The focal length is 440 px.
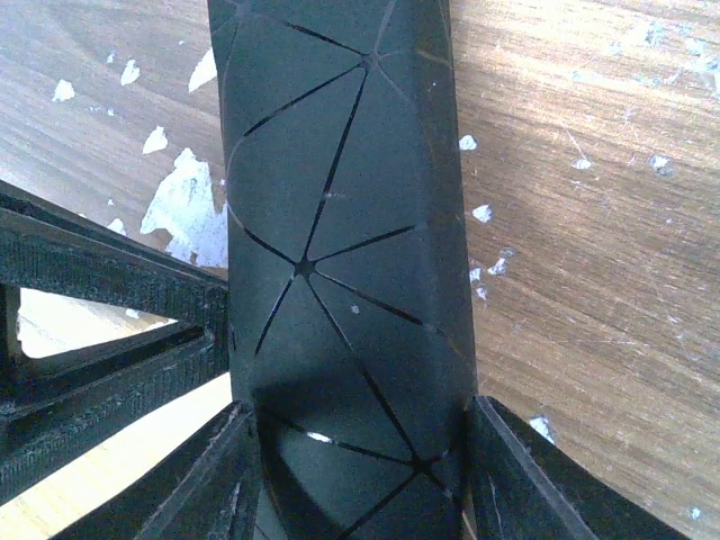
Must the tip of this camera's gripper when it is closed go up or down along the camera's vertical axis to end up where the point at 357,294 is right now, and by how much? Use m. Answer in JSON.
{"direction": "up", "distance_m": 0.028}

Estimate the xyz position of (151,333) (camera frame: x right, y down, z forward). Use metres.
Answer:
(-0.059, 0.017, 0.124)

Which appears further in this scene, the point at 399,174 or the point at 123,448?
the point at 123,448

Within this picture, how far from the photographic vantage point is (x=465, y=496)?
8.7cm

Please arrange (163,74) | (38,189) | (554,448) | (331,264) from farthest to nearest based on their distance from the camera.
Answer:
1. (38,189)
2. (163,74)
3. (331,264)
4. (554,448)

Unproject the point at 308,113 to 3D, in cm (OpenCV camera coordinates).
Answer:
(-1.1, -3.3, 9.2)

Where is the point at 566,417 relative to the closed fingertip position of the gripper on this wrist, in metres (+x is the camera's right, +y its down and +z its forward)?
(0.048, 0.001, 0.007)

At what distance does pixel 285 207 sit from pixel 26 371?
84mm

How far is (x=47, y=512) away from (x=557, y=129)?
221 mm

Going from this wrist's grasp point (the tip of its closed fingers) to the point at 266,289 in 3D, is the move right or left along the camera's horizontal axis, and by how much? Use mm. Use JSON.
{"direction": "left", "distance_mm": 21}

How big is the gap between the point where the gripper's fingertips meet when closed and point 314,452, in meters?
0.013

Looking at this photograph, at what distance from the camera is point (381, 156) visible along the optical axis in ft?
0.292

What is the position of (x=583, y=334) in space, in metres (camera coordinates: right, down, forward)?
(0.051, 0.015, 0.101)

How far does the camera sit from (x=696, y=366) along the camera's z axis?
9.3 centimetres

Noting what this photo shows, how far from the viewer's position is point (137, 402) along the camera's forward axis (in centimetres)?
10.0

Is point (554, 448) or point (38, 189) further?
point (38, 189)

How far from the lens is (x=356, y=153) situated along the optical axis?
0.294 feet

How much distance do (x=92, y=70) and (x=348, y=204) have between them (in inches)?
5.17

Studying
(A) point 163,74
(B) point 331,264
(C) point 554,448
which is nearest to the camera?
(C) point 554,448

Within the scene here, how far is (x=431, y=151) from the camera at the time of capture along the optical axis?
0.301 ft

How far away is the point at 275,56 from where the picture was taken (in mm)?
95

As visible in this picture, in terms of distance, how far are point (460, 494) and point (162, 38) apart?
16.1cm

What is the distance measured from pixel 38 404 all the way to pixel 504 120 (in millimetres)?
129

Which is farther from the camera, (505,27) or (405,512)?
(505,27)

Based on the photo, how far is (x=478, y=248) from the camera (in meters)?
0.110

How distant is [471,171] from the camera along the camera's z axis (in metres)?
0.110

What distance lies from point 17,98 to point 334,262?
170 millimetres
